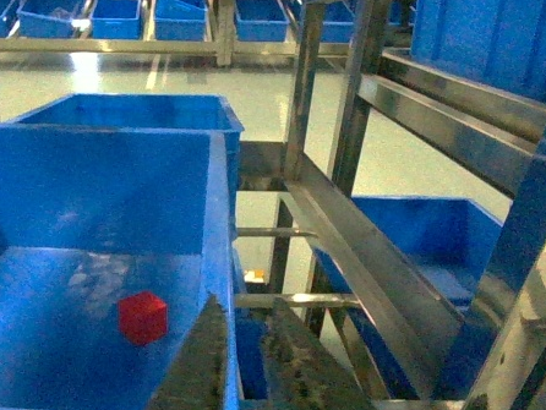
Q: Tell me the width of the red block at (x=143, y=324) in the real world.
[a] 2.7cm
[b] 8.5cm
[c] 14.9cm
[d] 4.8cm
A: [d]
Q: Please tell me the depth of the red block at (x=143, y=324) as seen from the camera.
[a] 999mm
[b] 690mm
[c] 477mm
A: [c]
